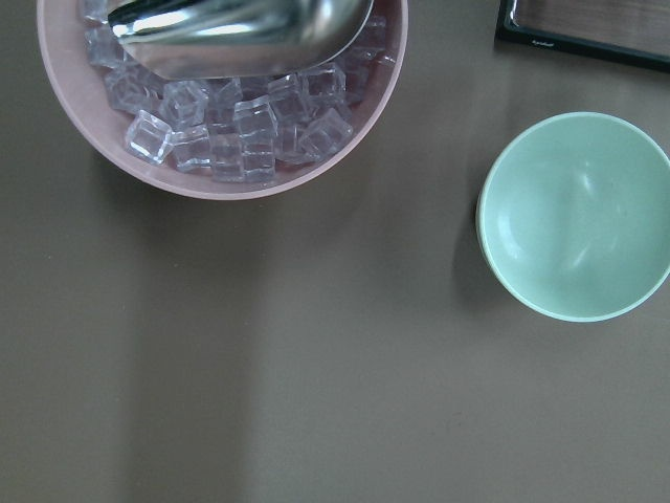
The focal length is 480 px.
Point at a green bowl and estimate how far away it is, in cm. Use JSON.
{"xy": [573, 209], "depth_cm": 36.1}
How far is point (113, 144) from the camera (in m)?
0.28
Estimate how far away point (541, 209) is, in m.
0.36
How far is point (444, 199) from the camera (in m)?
0.36
